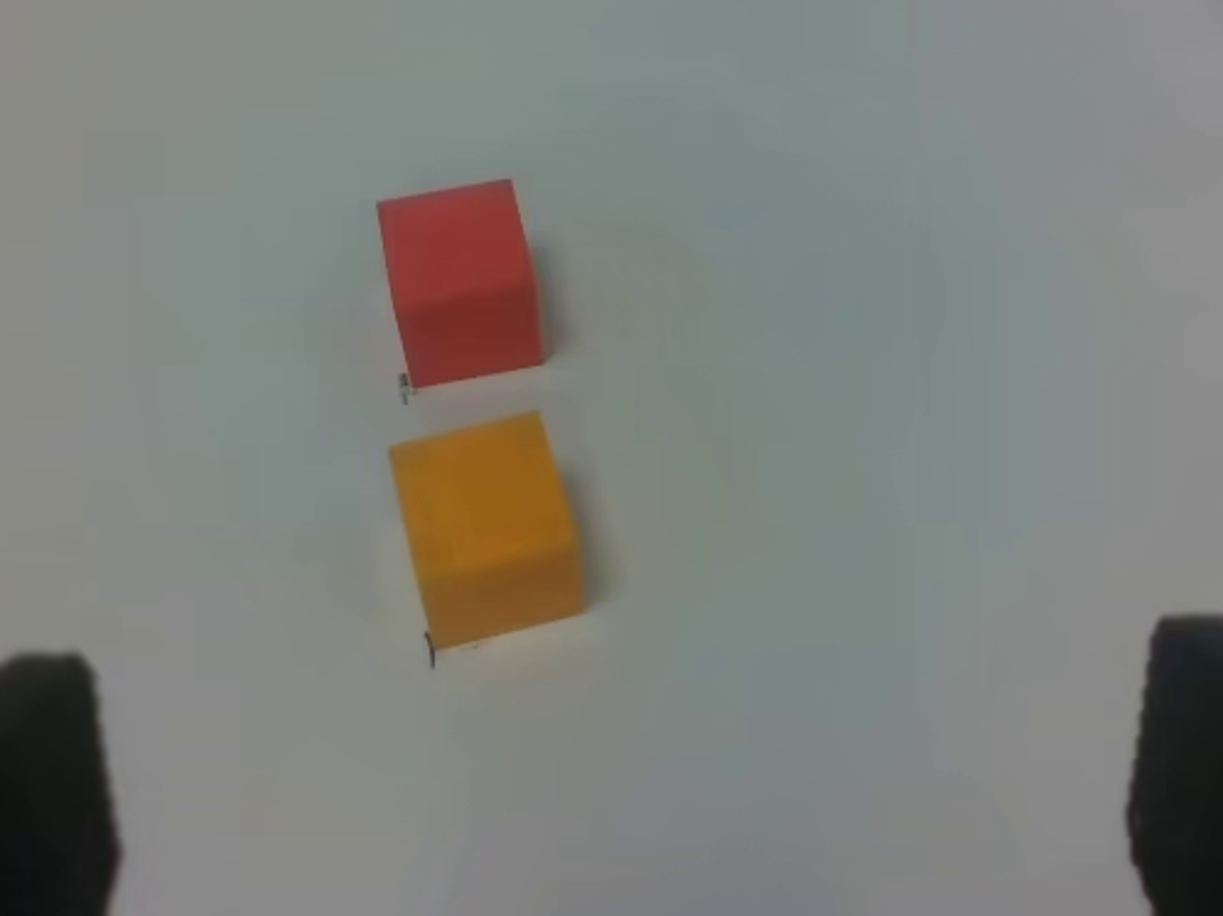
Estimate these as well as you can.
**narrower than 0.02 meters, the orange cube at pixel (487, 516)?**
No

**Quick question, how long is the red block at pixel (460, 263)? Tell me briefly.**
About 0.057 meters, I think.

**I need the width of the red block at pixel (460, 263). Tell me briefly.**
Best guess: 0.040 meters.

